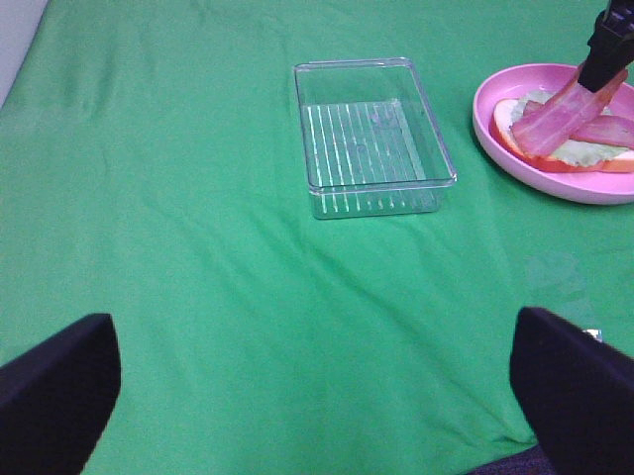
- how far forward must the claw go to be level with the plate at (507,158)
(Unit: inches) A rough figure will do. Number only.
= 14
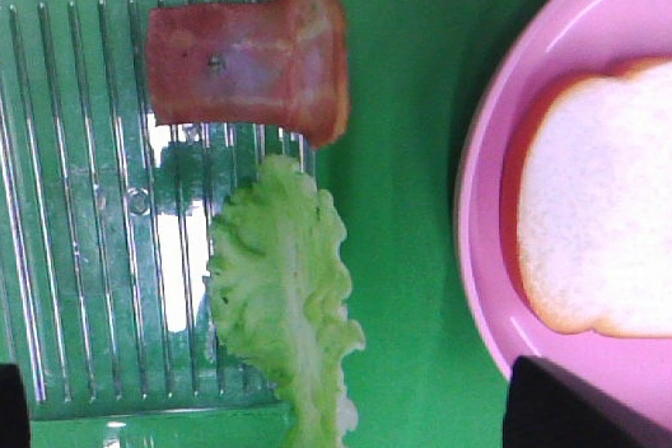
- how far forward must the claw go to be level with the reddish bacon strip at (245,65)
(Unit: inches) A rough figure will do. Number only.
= 6
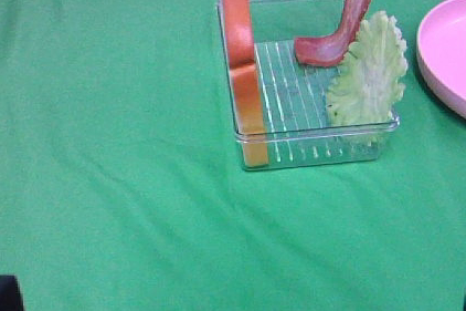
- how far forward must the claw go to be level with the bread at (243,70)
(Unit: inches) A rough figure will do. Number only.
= 11
